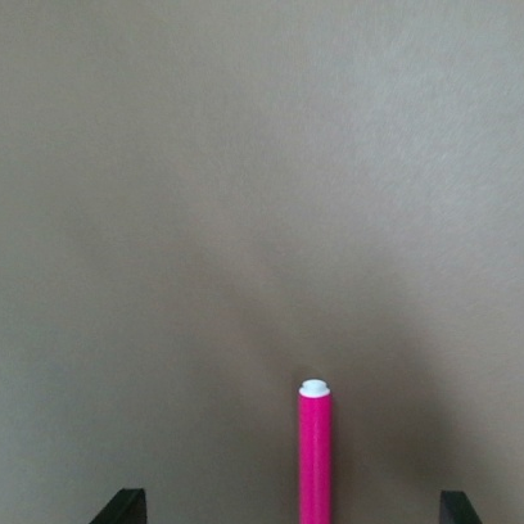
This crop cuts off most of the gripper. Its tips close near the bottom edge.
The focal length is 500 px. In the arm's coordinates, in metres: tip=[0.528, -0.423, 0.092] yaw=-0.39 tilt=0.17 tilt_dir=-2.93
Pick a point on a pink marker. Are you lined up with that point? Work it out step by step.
Pink marker: at (315, 394)
Where the gripper would land: (331, 404)
Error right in the image ≈ -0.008 m
Error up in the image ≈ 0.005 m
Image right, in the arm's axes = (cos(yaw), sin(yaw)) = (cos(-0.39), sin(-0.39)) = (0.925, -0.380)
Image up, in the arm's axes = (-sin(yaw), cos(yaw)) = (0.380, 0.925)
Move = error right × image right + error up × image up = -0.008 × (0.925, -0.380) + 0.005 × (0.380, 0.925) = (-0.006, 0.008) m
Goal = tip + move = (0.528, -0.423) + (-0.006, 0.008) = (0.522, -0.415) m
Length of the move = √((-0.006)² + 0.008²) = 0.010 m
Lined up (within 0.02 m)? 0.010 < 0.02, so yes
